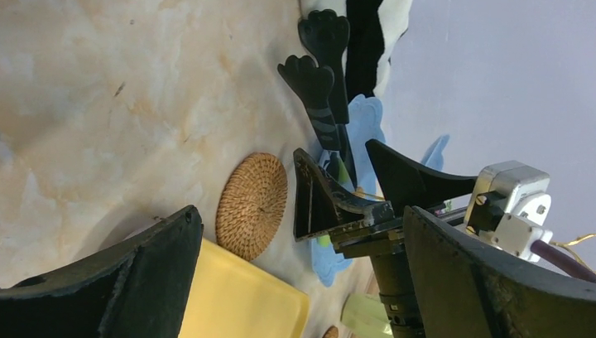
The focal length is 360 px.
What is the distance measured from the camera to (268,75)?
11.51 inches

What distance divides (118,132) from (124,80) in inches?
1.06

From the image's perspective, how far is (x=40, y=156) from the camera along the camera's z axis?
0.508 feet

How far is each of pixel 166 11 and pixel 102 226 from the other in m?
0.121

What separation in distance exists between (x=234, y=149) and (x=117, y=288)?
197 millimetres

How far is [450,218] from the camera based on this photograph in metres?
0.259

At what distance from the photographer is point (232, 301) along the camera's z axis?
0.994 ft

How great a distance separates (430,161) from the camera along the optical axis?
0.453 m

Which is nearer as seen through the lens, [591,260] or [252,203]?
[252,203]

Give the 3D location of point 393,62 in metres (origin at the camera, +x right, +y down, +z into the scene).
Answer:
(0.157, -0.174, 0.582)

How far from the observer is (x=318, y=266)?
45.7 cm

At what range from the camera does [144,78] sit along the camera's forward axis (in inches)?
7.54

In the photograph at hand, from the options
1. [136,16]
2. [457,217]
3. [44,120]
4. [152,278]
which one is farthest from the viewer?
[457,217]

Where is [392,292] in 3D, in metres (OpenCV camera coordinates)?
(0.069, 0.090, 0.259)

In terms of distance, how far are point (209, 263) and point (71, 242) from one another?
105 mm

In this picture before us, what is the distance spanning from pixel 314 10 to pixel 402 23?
120 millimetres

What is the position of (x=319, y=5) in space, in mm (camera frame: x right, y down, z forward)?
(19, -140, 304)

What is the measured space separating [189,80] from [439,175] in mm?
213

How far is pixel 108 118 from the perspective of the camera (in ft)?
0.584

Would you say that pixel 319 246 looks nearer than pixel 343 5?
No

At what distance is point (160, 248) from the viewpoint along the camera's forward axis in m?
0.106

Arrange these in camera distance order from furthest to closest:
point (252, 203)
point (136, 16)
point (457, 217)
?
point (252, 203), point (457, 217), point (136, 16)

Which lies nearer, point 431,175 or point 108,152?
point 108,152
